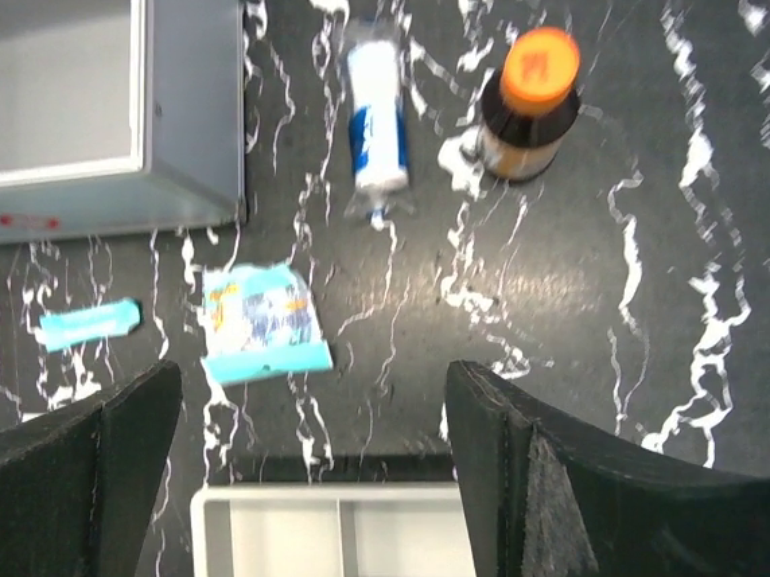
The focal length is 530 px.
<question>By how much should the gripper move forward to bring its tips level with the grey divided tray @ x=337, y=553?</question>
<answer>Approx. 0.006 m</answer>
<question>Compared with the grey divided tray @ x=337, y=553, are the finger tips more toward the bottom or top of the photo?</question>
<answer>Top</answer>
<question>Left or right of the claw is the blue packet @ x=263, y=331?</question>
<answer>Left</answer>
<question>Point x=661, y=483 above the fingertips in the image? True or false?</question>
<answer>False</answer>
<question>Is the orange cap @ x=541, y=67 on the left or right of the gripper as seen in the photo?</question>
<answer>Right</answer>
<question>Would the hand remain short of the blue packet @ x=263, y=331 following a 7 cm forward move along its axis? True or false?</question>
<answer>True</answer>
